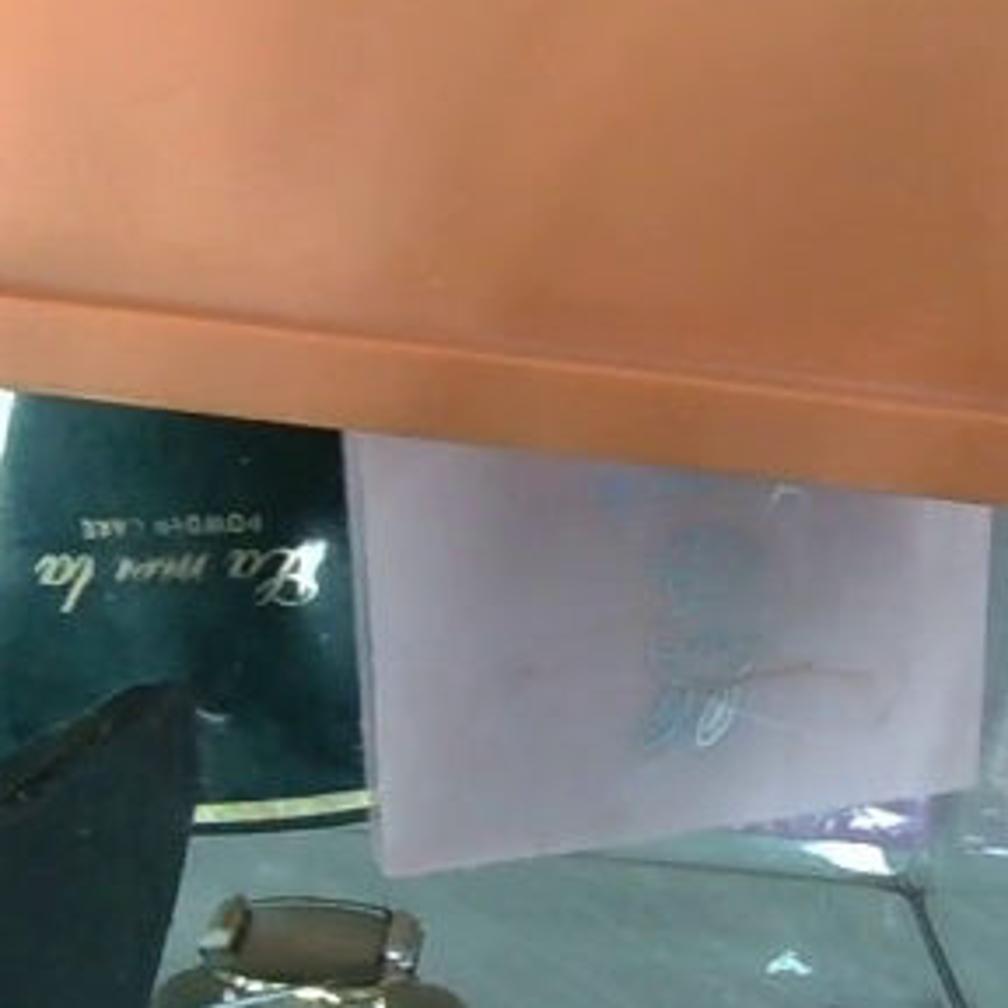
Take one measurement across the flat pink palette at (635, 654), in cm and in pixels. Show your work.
Real span: about 6.8 cm
Edge pixels: (358, 654), (985, 654)
Apparent span = 985 - 358 = 627 px
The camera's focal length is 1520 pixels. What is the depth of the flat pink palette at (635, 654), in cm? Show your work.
Distance = focal length * real span / apparent span = 1520 * 6.8 / 627 = 16.5 cm
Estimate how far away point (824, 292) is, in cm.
12.8
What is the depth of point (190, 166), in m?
0.13
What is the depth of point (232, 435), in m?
0.16
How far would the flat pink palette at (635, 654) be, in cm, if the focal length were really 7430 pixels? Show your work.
Distance = focal length * real span / apparent span = 7430 * 6.8 / 627 = 80.6 cm
